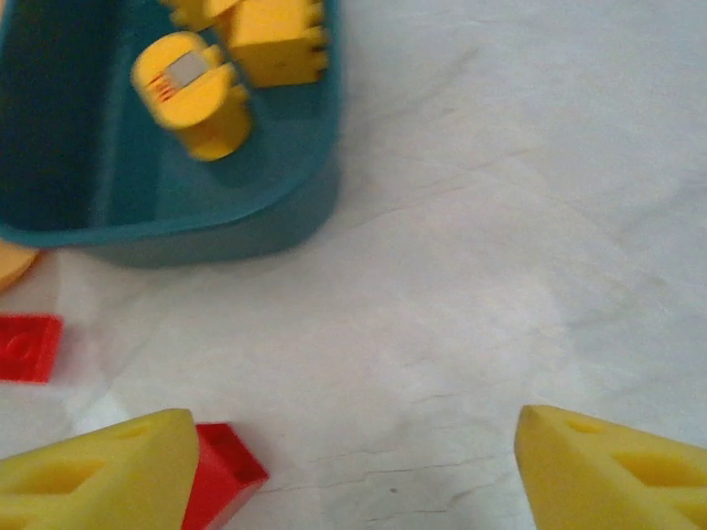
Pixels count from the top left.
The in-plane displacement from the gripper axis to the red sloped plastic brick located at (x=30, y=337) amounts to 14.9 cm to the left and 4.5 cm down.
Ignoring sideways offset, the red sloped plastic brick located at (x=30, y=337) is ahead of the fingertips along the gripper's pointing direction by 9.6 cm.
